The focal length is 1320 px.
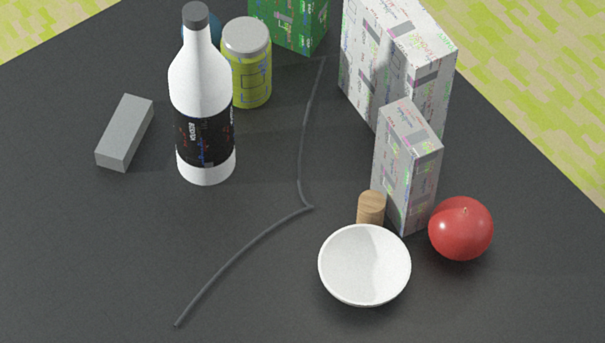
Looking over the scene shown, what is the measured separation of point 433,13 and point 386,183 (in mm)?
1413

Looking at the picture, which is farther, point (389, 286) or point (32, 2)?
point (32, 2)

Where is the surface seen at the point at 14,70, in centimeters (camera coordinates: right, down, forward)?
(-39.6, -13.9, 181.2)

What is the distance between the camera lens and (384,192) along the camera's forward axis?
1.67m

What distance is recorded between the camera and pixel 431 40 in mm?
1581

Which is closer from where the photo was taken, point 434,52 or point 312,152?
point 434,52

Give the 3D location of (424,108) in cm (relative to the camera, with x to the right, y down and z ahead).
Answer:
(15.3, -7.8, 164.2)

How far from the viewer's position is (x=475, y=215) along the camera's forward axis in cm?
161.0

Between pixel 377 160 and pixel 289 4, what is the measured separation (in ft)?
0.87

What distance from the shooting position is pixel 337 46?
184.5 cm

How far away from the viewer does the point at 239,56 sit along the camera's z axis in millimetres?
1688

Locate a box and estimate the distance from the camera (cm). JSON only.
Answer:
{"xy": [406, 165], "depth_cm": 155.9}

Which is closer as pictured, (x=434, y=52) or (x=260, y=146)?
(x=434, y=52)

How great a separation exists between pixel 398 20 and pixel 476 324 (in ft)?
1.25

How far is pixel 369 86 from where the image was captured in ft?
5.60

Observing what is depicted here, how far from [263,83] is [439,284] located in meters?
0.35

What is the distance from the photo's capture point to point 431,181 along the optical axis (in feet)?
5.22

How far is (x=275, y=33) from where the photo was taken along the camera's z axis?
1829mm

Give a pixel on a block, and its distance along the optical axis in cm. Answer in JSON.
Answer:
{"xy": [124, 133], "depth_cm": 172.0}
